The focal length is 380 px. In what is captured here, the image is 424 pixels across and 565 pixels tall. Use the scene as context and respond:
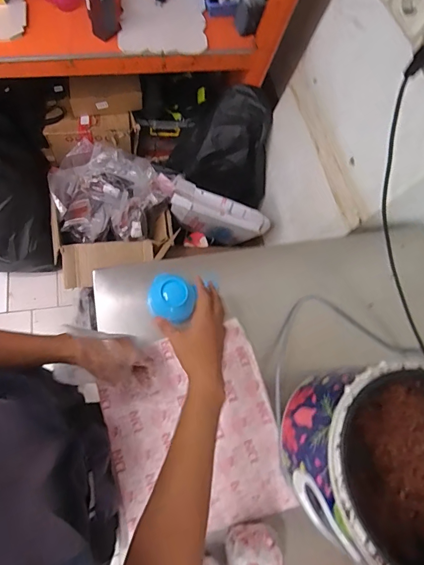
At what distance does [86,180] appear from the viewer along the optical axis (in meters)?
1.338

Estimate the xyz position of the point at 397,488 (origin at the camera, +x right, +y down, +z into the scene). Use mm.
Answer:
(236, 265, 651)

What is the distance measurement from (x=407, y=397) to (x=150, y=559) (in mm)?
448

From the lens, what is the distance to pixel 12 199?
120.6 cm

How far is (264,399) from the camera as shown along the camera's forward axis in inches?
29.17

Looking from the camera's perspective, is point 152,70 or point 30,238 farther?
point 30,238

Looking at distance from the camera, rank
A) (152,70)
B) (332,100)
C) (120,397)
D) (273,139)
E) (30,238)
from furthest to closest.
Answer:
(30,238) > (273,139) > (152,70) > (332,100) > (120,397)

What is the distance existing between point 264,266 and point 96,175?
2.721 ft

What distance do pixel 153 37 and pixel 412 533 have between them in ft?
4.087

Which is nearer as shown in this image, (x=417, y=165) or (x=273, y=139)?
(x=417, y=165)

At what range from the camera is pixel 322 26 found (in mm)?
862

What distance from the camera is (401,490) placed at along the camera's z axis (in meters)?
0.651

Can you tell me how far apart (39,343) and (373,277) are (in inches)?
25.11

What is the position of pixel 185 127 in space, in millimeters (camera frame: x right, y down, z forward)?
(-111, -612, 1412)

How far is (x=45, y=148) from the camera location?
1.379 meters

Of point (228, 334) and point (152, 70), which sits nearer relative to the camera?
point (228, 334)

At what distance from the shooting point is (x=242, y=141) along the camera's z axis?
1.208m

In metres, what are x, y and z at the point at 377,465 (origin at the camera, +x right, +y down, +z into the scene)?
(0.216, 0.241, 0.659)

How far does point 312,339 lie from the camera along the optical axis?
0.804m

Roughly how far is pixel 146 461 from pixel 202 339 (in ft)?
0.759

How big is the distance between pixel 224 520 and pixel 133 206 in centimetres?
93.0

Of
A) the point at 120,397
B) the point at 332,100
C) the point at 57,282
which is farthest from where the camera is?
the point at 57,282

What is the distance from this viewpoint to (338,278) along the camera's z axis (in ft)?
2.763
